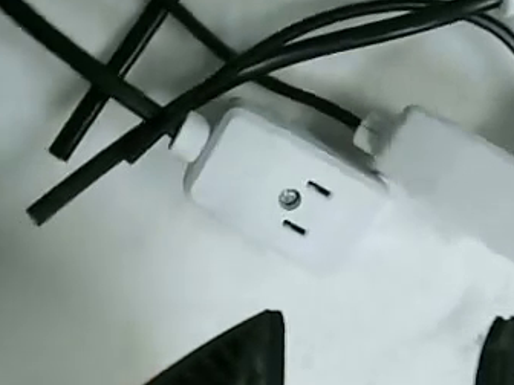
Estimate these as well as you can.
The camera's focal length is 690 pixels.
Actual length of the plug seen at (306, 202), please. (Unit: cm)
~5.3 centimeters
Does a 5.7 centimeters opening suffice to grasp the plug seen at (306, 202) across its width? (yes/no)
Yes
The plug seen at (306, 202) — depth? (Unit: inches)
~6.9 inches
